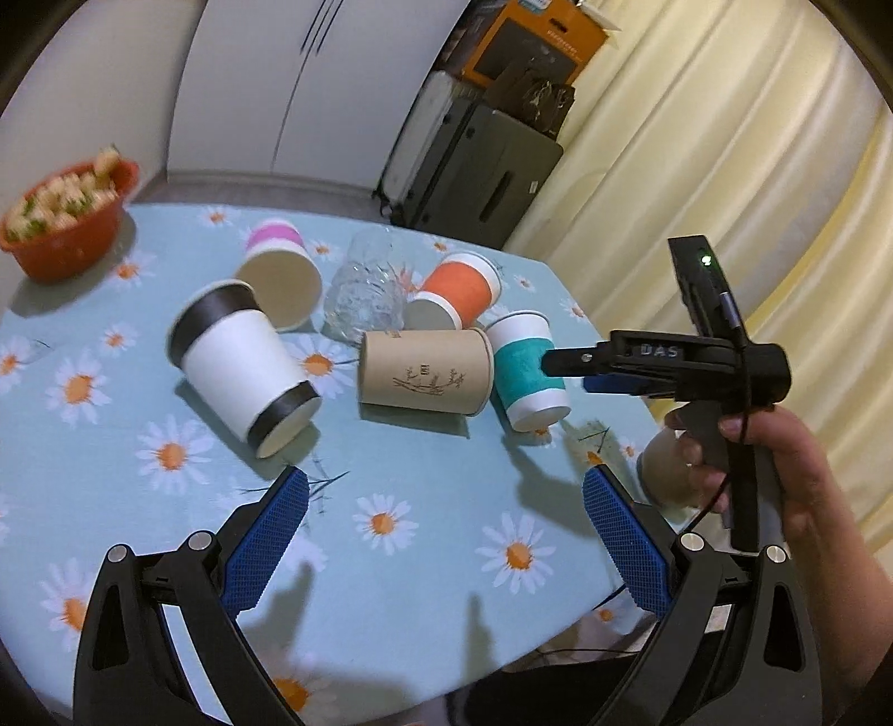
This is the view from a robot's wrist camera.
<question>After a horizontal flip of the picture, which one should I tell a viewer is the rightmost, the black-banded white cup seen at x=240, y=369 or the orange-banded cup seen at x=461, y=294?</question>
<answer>the black-banded white cup</answer>
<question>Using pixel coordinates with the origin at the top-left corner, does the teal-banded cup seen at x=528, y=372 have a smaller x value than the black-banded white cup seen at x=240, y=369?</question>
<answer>no</answer>
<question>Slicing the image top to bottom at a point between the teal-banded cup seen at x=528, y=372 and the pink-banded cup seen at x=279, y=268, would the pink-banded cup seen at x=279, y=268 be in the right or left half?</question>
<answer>left</answer>
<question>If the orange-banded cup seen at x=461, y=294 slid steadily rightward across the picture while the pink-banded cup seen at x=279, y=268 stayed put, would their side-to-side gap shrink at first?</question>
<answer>no</answer>
